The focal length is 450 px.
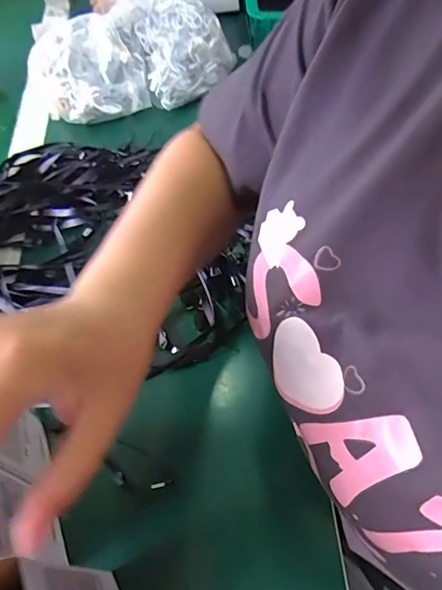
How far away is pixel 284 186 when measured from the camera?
0.268 m

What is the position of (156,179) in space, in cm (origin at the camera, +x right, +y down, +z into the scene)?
(-4.9, -8.9, 35.3)

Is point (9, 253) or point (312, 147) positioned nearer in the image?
point (312, 147)

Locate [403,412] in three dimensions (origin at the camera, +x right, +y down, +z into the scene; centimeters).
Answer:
(8.3, 5.4, 19.8)

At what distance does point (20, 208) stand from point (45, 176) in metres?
0.050

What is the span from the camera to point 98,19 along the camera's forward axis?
0.632m

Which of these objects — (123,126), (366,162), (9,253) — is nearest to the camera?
(366,162)

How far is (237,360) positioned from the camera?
445 millimetres

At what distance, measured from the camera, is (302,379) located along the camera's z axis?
0.246 metres

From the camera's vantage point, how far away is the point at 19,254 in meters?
0.511

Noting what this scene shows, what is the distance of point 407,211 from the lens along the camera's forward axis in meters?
0.205

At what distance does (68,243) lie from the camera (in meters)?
0.508

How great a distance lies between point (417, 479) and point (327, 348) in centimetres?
7.4

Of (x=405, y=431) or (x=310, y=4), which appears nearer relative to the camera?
(x=405, y=431)

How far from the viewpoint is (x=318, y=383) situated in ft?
0.777

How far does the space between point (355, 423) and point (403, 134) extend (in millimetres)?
138

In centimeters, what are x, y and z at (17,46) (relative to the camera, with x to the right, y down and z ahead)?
(-43.6, -53.3, 99.7)

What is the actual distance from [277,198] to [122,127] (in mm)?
421

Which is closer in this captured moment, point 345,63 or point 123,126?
point 345,63

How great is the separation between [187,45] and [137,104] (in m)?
0.107

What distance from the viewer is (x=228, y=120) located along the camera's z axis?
0.335 m

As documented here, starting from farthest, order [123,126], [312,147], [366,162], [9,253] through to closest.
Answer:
[123,126]
[9,253]
[312,147]
[366,162]

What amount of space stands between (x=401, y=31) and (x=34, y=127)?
0.539 metres
